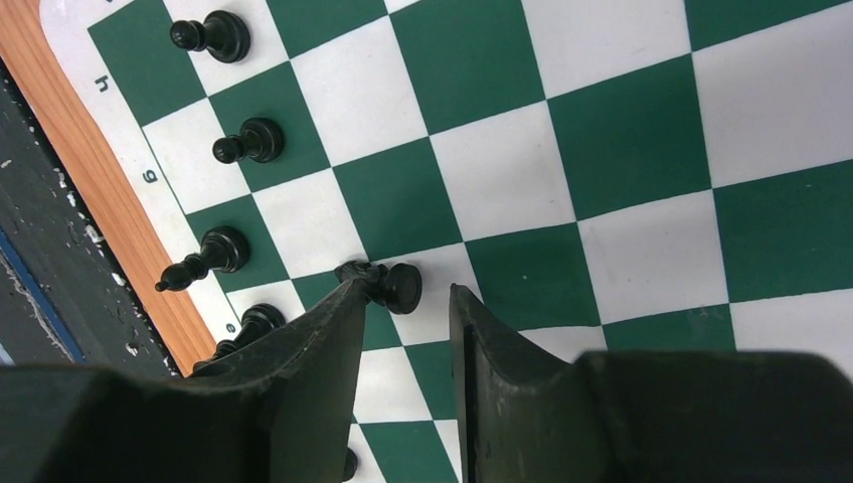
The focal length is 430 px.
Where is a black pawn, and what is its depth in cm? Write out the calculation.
Position in the image: (220, 35)
Edge pixels: (178, 21), (249, 45)
Size in pixels = √((249 − 178)² + (45 − 21)²) = 75 px
Actual size ≈ 2.2 cm
Distance from the camera = focal length × actual size / size in pixels = 430 × 2.2 / 75 = 12.6 cm
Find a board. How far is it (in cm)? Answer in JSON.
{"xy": [578, 153], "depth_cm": 12.5}
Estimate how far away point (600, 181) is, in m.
0.126
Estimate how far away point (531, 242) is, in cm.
13.9
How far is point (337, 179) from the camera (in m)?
0.151
